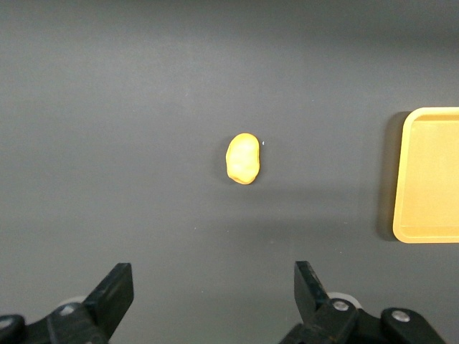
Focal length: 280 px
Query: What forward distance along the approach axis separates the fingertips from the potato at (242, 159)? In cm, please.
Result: 33.8 centimetres
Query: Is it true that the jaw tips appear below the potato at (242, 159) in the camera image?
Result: yes
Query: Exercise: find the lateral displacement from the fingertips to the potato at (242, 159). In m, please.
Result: 0.029 metres right
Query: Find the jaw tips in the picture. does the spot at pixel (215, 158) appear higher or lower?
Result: higher
